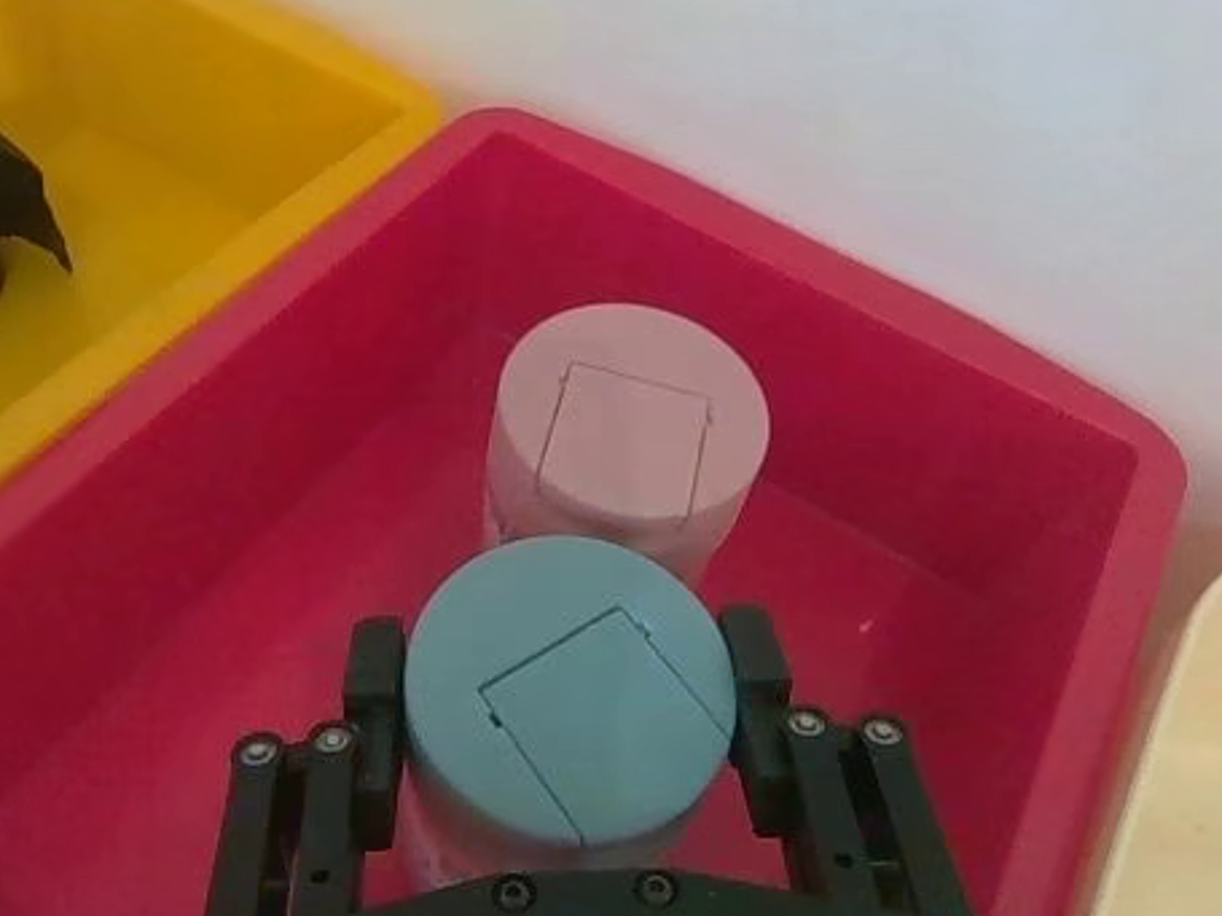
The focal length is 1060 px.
The blue-lidded jar at (573, 675) measures 51mm across.
